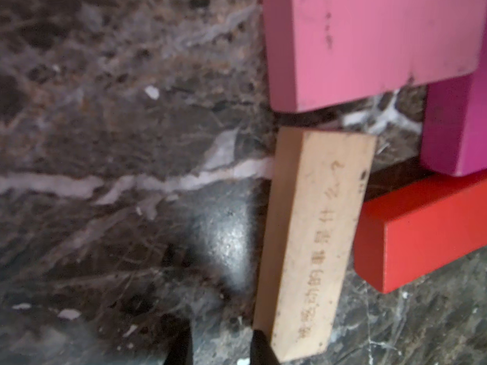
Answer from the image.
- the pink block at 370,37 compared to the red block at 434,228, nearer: the pink block
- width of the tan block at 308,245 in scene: 2.8 centimeters
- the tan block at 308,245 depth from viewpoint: 8.0 centimeters
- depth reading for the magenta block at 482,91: 8.1 centimeters
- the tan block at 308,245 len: 7.4 centimeters
